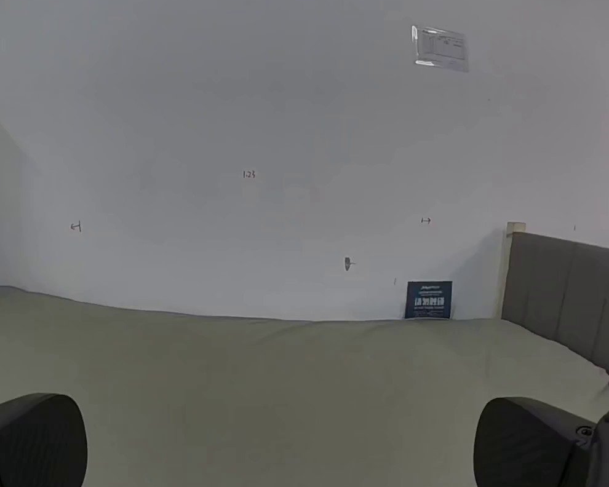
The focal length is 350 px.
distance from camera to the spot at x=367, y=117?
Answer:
It's 44.0 inches away.
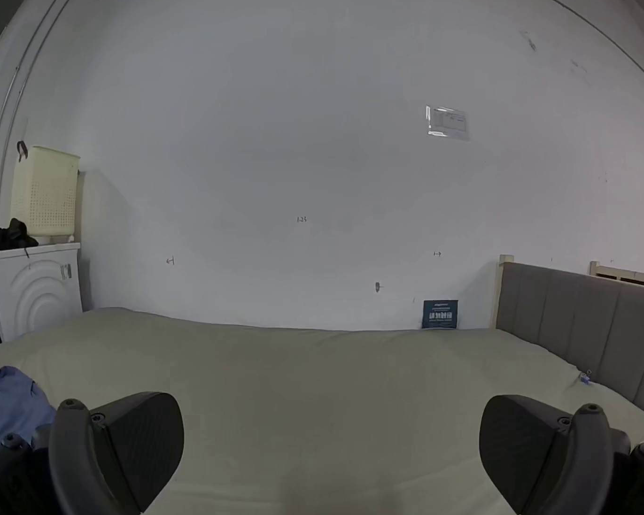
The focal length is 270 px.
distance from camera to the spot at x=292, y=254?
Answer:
It's 45.1 inches away.
